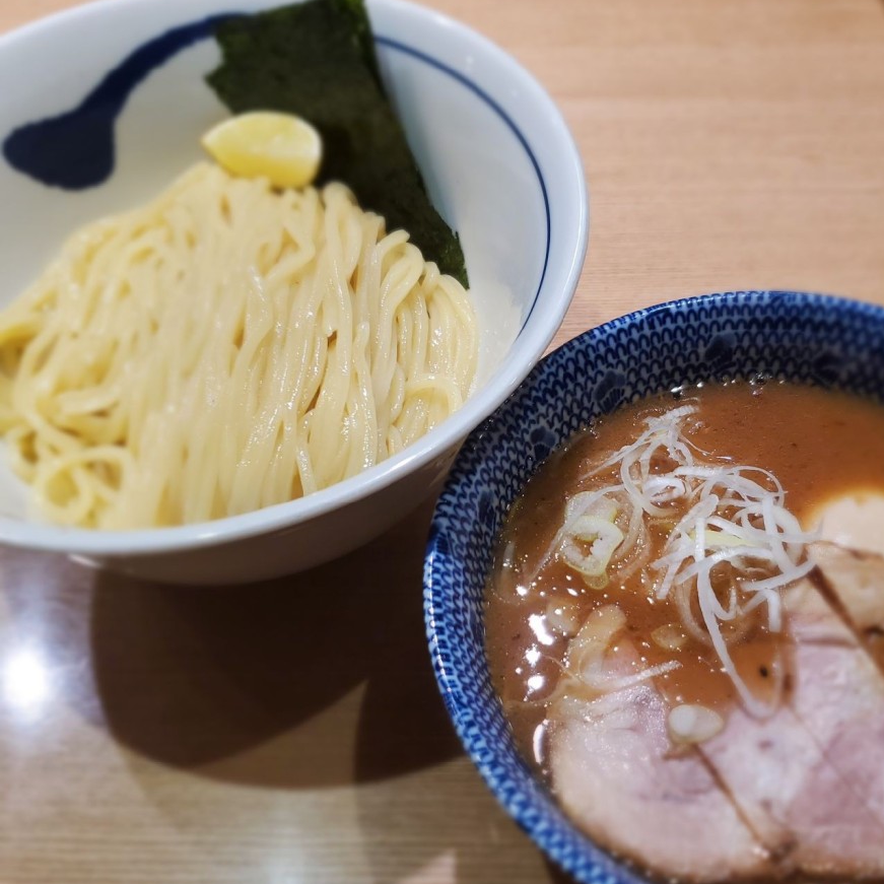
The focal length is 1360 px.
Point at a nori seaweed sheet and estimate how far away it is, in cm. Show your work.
Position in the image: (337, 106)
Opposite edges: (260, 12), (468, 286)
Span in pixels = sqrt((468 - 260)**2 + (286 - 12)**2) = 344 px
Real span ~ 9.3 cm
Distance = focal length * real span / span in pixels = 1360 * 9.3 / 344 = 36.8 cm
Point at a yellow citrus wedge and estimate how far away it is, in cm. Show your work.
Position in the image: (266, 148)
Opposite edges: (203, 137), (320, 157)
Span in pixels = sqrt((320 - 203)**2 + (157 - 137)**2) = 119 px
Real span ~ 3.3 cm
Distance = focal length * real span / span in pixels = 1360 * 3.3 / 119 = 37.7 cm
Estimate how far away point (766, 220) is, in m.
0.385
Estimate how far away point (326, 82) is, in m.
0.367
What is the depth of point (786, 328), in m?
0.303
